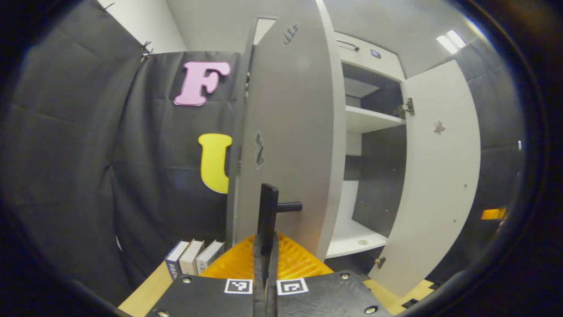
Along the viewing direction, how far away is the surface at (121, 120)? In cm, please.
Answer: 57.1 centimetres, roughly.
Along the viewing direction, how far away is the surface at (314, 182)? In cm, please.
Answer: 13.8 centimetres, roughly.
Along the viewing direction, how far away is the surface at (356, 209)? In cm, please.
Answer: 58.7 centimetres, roughly.
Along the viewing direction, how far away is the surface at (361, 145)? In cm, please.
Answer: 60.6 centimetres, roughly.
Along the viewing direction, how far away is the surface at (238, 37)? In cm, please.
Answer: 163.5 centimetres, roughly.
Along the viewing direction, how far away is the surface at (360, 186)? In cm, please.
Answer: 59.0 centimetres, roughly.
